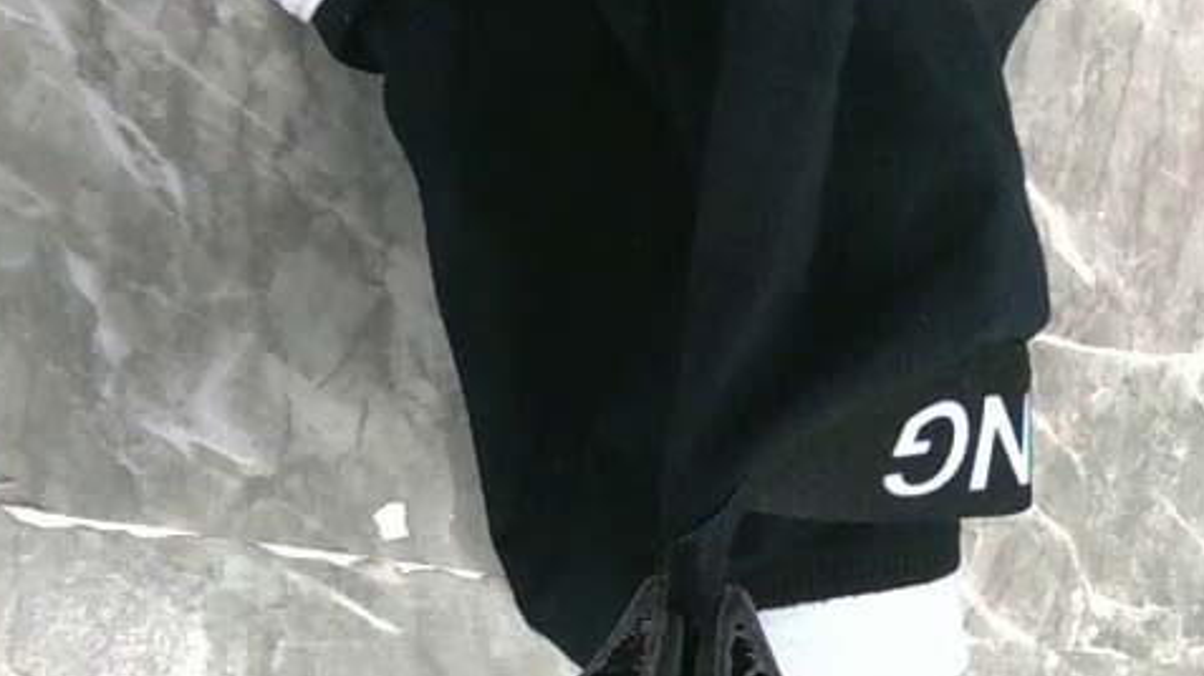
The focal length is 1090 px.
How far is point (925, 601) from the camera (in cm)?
18.6
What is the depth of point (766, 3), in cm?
14.2
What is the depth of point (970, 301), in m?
0.155
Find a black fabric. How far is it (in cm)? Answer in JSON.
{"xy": [682, 51], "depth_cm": 15.5}
